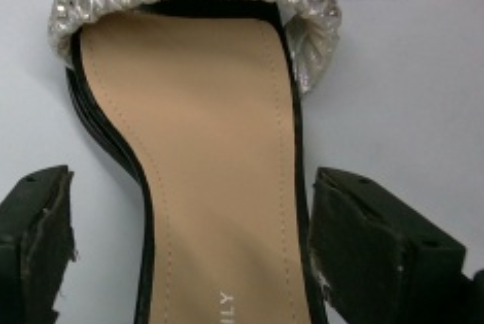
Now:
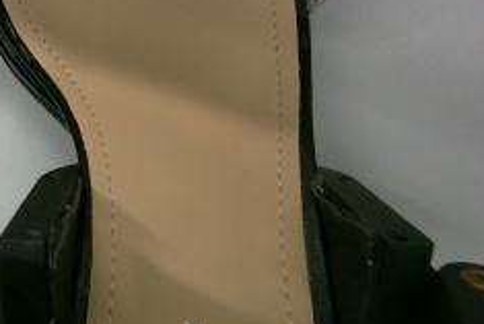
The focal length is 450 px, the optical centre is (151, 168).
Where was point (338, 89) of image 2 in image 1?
[348, 67]
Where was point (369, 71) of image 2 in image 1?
[374, 61]
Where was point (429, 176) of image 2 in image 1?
[398, 142]
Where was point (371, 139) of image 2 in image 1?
[363, 106]
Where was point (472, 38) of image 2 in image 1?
[455, 59]
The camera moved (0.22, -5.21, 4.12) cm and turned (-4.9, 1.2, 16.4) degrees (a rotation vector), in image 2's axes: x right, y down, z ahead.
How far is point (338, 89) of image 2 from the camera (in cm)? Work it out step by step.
Match in image 1: (348, 67)
Lens distortion: small
With the camera's turn undone = (348, 67) rotated by (4.9, -1.2, -16.4) degrees = (300, -25)
Parallax in y = -25 - 89 = -114 px
Pixels from centre = -25 - 168 = -193 px
Depth = (focal length * move down - pixels from centre * move ahead) / parallax = (450 * (-5.21) - (-193) * 4.12) / (-114) = (-2344.5 - (-795.16)) / (-114) = -1549.34 / (-114) = 13.6 cm
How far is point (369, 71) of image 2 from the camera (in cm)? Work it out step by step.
Match in image 1: (374, 61)
Lens distortion: small
With the camera's turn undone = (374, 61) rotated by (4.9, -1.2, -16.4) degrees = (324, -38)
Parallax in y = -38 - 71 = -109 px
Pixels from centre = -38 - 168 = -206 px
Depth = (focal length * move down - pixels from centre * move ahead) / parallax = (450 * (-5.21) - (-206) * 4.12) / (-109) = (-2344.5 - (-848.72)) / (-109) = -1495.78 / (-109) = 13.7 cm
